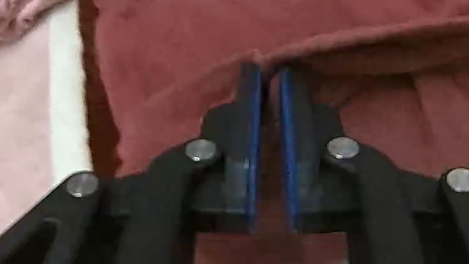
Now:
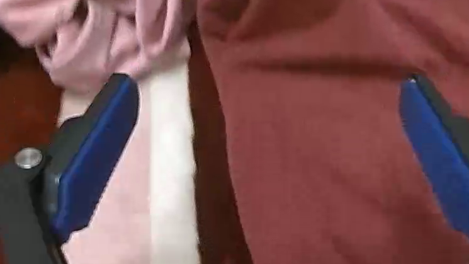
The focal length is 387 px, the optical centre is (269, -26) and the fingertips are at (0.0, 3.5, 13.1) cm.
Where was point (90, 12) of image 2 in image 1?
out of view
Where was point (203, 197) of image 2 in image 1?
[92, 98]
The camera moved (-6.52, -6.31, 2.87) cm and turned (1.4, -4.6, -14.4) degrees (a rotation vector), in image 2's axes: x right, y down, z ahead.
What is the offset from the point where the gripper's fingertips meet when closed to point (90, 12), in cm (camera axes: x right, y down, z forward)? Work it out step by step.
In image 1: out of view, so can't triangulate
Estimated depth ≈ 18.7 cm
Right of the camera ≈ -9.4 cm
Down from the camera ≈ 2.0 cm
Offset = (right, down, depth) − fingertips = (-9.4, 2.0, 18.7) − (0.0, 3.5, 13.1) = (-9.4, -1.5, 5.6) cm
Would the fingertips close on that exact spot? no
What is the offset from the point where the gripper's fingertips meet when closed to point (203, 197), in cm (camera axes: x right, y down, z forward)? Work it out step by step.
In image 1: (92, 98)
Lens distortion: too large to triangulate
Estimated depth ≈ 16.8 cm
Right of the camera ≈ -3.3 cm
Down from the camera ≈ 11.1 cm
Offset = (right, down, depth) − fingertips = (-3.3, 11.1, 16.8) − (0.0, 3.5, 13.1) = (-3.3, 7.6, 3.7) cm
Would the fingertips close on that exact spot? no
